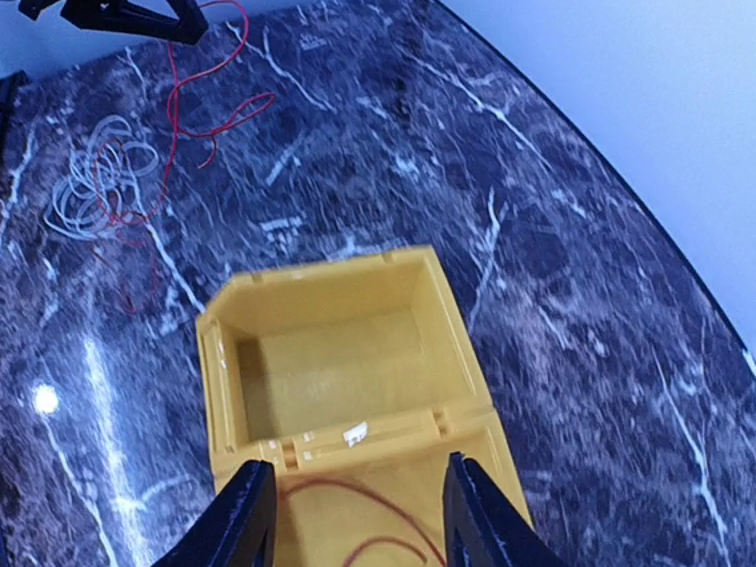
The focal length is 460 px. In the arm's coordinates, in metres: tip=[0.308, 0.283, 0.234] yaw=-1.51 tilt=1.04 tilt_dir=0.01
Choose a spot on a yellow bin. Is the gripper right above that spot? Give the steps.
Yellow bin: pixel (342, 374)
Going straight down, the gripper lands at: (333, 509)
Error right in the image ≈ 0.005 m
Error up in the image ≈ 0.102 m
Image right, in the arm's axes = (cos(yaw), sin(yaw)) = (cos(-1.51), sin(-1.51)) = (0.061, -0.998)
Image up, in the arm's axes = (-sin(yaw), cos(yaw)) = (0.998, 0.061)
Move = error right × image right + error up × image up = 0.005 × (0.061, -0.998) + 0.102 × (0.998, 0.061) = (0.102, 0.001) m
Goal = tip + move = (0.308, 0.283) + (0.102, 0.001) = (0.410, 0.284) m
Distance to move = √(0.102² + 0.001²) = 0.102 m
Lined up (within 0.02 m)? 0.102 ≥ 0.02, so no
